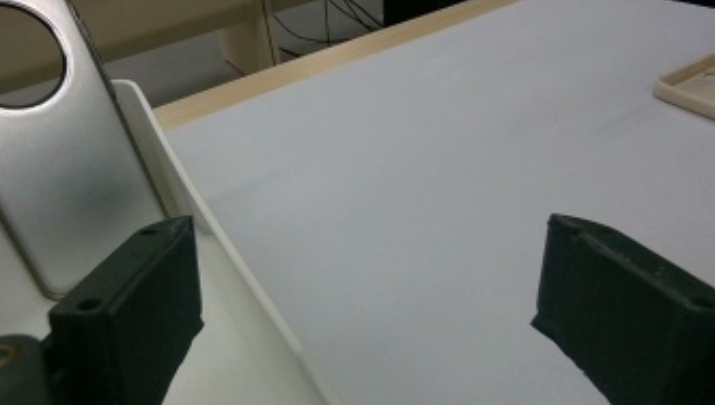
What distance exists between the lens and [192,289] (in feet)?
0.307

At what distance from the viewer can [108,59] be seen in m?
1.494

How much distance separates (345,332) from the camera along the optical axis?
0.765 feet

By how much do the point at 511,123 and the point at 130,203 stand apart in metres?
0.283

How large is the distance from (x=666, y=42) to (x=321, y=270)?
419 mm

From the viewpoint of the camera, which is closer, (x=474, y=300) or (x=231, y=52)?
(x=474, y=300)

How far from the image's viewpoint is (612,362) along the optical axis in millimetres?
82

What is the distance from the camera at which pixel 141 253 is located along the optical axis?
3.15 inches

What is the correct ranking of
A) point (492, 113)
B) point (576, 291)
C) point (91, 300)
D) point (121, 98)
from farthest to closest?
point (492, 113) → point (121, 98) → point (576, 291) → point (91, 300)

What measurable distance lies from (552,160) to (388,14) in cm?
138.8

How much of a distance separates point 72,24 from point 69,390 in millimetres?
239

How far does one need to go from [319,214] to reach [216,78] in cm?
199.4

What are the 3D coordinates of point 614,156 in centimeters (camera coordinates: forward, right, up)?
(33.3, 17.8, 3.2)

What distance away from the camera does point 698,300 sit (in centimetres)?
6.9

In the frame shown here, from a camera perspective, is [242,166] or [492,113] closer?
[242,166]

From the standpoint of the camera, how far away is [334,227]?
295 millimetres

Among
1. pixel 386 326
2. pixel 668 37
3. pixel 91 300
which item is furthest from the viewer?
pixel 668 37

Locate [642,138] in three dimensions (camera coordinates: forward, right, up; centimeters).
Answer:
(34.7, 20.5, 4.6)

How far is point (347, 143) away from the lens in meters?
0.369

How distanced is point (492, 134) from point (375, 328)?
7.75 inches

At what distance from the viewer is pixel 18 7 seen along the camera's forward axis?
23.1cm

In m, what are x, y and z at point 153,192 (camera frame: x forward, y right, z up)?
(0.275, -0.123, 0.006)
